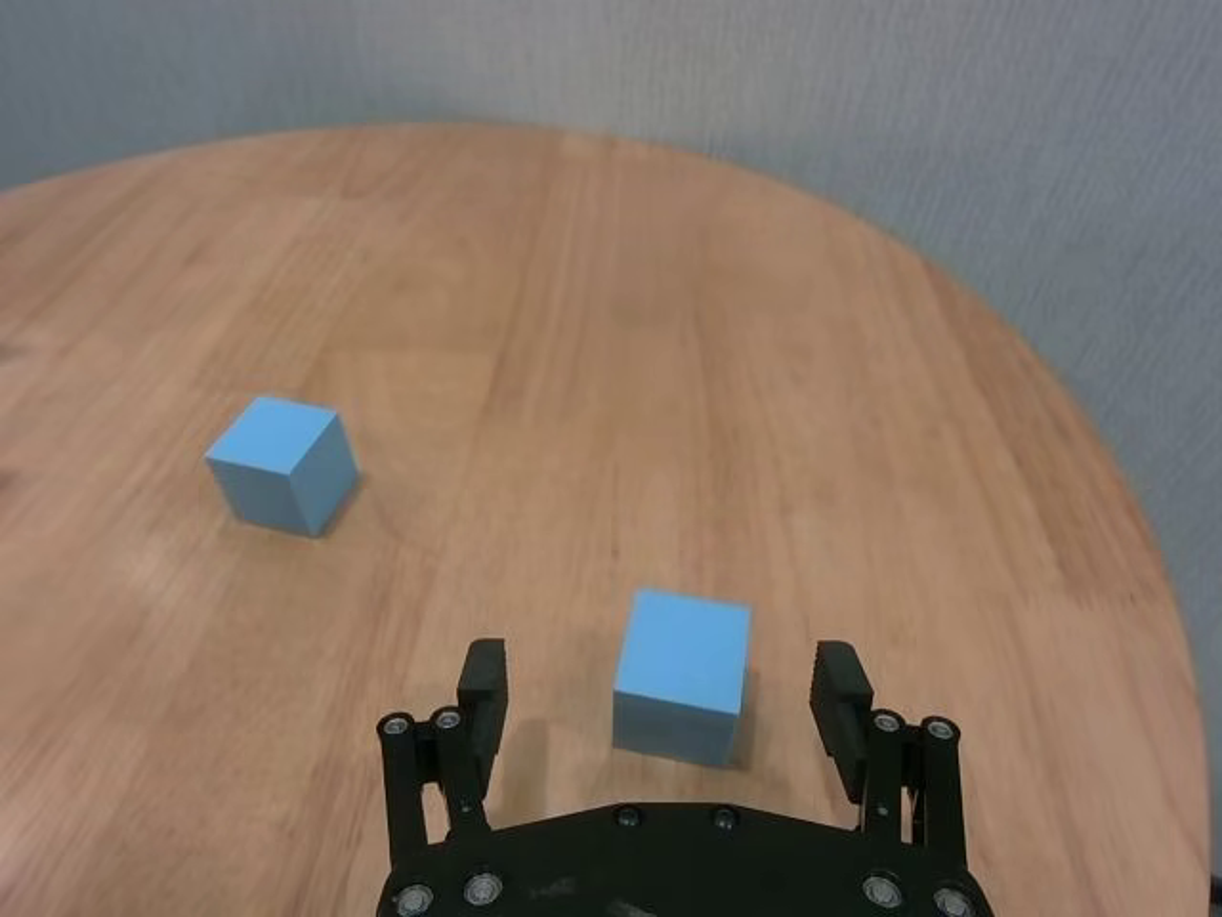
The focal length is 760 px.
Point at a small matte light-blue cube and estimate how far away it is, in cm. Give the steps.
Location: (281, 463)
Edge pixels: (212, 446), (353, 481)
Size in the image = √((353 − 212)² + (481 − 446)²) = 145 px
Physical size ≈ 4.5 cm
Depth = focal length × physical size ÷ size in the image = 760 × 4.5 ÷ 145 = 23.6 cm
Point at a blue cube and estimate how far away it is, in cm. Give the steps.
Location: (680, 679)
Edge pixels: (669, 754), (695, 598)
Size in the image = √((695 − 669)² + (754 − 598)²) = 158 px
Physical size ≈ 4.0 cm
Depth = focal length × physical size ÷ size in the image = 760 × 4.0 ÷ 158 = 19.2 cm
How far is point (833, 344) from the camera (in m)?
0.321
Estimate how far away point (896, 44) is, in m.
0.396
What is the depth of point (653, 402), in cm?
29.4
